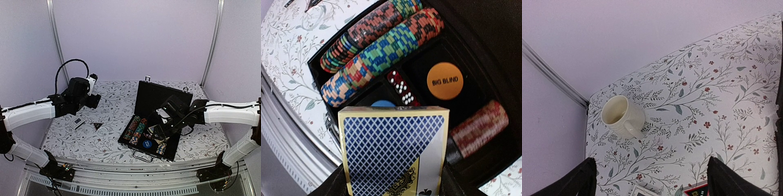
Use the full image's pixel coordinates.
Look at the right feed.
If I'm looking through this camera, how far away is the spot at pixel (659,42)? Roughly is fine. Around 48 cm
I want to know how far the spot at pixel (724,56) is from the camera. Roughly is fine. Around 41 cm
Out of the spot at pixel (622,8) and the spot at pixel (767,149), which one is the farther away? The spot at pixel (622,8)
